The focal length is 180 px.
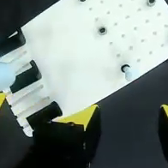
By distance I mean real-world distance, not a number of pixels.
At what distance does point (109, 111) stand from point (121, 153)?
6.8cm

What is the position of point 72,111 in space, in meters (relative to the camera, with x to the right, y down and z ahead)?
(-0.018, 0.041, 0.266)

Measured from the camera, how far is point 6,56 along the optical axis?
0.949ft

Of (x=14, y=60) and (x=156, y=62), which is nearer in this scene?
(x=156, y=62)

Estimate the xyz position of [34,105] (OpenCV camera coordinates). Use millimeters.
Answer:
(-79, 37, 282)

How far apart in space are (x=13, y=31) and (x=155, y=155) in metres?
0.302

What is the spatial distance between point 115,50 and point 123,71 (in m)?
0.031

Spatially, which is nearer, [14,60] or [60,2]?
[60,2]

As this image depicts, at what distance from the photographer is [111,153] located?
0.865 feet

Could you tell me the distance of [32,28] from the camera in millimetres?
273

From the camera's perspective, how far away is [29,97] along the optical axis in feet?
0.928

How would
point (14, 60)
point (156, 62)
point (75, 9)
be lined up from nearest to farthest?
point (156, 62) → point (75, 9) → point (14, 60)

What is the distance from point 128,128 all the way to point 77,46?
0.137 m

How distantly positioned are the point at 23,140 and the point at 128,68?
222mm

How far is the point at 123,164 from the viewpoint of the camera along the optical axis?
0.261 metres

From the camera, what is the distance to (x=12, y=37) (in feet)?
0.857

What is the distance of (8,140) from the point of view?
30.9 cm

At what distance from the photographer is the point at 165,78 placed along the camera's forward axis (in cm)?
23.4

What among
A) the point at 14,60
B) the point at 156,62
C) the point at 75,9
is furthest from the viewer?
the point at 14,60

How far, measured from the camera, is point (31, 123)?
10.18 inches

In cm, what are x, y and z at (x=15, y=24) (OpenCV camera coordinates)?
(-12.2, -9.3, 28.7)

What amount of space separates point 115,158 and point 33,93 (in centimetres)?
15.6

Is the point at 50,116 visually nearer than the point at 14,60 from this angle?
Yes
